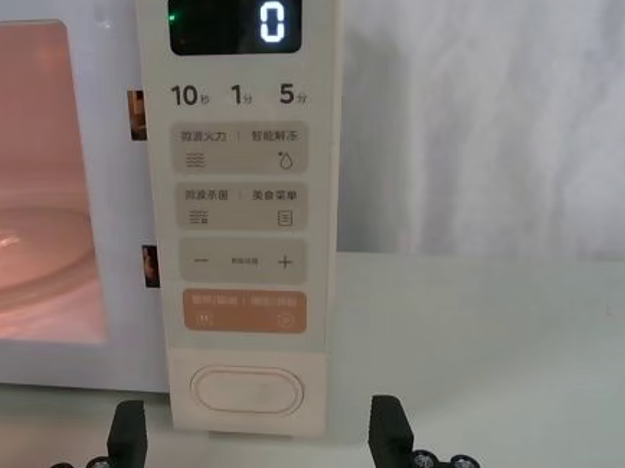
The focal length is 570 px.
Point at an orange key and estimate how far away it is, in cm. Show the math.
Location: (244, 310)
Edge pixels: (184, 310), (305, 312)
Size in the image = sqrt((305 - 184)^2 + (312 - 310)^2) = 121 px
Real size ≈ 5.8 cm
Depth = focal length * real size / size in the image = 570 * 5.8 / 121 = 27.3 cm
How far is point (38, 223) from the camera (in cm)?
48.7
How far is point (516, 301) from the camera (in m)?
0.446
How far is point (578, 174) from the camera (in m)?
0.567
